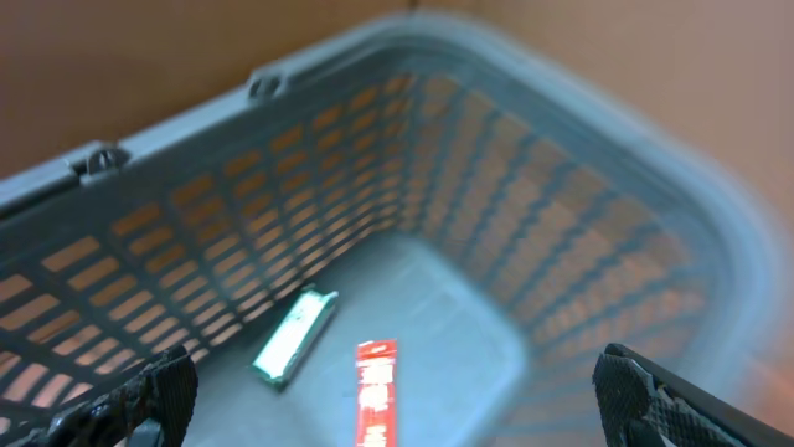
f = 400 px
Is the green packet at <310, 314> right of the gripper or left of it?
Left.
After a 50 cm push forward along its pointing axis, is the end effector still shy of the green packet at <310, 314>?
No.
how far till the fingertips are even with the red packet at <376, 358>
23.9 cm.
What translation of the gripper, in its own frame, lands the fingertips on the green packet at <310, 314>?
8.9 cm left, 19.0 cm down, 25.7 cm forward.
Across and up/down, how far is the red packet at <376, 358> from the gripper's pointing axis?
2.2 cm left, 23.1 cm down.
